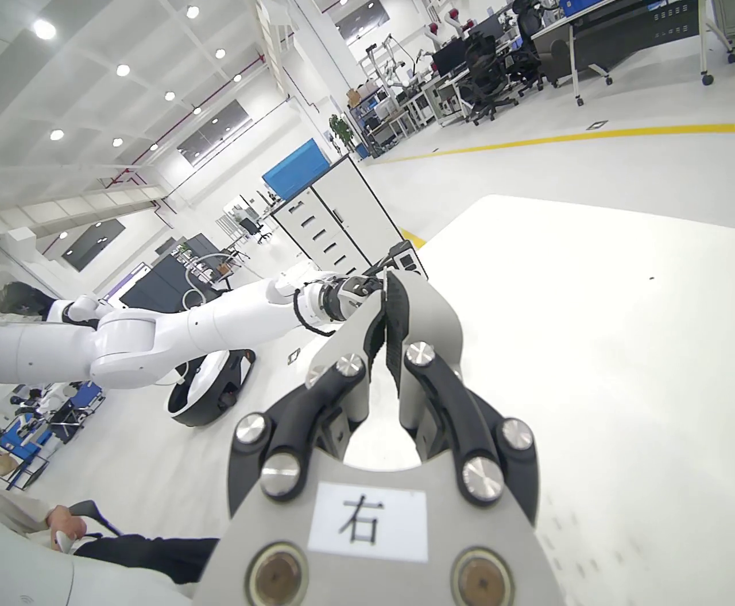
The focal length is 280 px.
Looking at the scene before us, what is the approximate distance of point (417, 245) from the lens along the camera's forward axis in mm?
2424

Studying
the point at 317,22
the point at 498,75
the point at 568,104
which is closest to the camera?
the point at 568,104

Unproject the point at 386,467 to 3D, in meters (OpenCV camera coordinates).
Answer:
(0.010, 0.213, 0.311)

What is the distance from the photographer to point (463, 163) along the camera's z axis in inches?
127.92

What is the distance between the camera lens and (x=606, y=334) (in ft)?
0.891

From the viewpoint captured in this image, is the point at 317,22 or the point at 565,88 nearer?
the point at 565,88

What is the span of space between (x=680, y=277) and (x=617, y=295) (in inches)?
2.26

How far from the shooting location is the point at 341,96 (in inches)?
201.06

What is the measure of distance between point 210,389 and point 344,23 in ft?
23.423

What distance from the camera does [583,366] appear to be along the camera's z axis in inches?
10.34

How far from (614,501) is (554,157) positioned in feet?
8.301

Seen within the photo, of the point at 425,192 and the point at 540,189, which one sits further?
the point at 425,192

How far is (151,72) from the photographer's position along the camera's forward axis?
3.698 metres

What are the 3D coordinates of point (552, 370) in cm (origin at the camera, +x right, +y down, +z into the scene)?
(17.9, 8.7, 27.9)

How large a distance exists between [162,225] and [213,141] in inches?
86.02

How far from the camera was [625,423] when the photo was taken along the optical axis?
8.33 inches

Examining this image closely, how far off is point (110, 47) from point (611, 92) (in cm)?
548.4

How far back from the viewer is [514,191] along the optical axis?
6.874ft

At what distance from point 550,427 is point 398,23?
7847mm

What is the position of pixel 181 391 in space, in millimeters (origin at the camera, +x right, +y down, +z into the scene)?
(-1622, 873, 2118)

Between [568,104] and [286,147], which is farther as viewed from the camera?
[286,147]

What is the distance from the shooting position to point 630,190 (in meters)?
1.386

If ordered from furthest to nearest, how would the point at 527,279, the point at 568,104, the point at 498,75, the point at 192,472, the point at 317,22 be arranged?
1. the point at 317,22
2. the point at 498,75
3. the point at 568,104
4. the point at 192,472
5. the point at 527,279
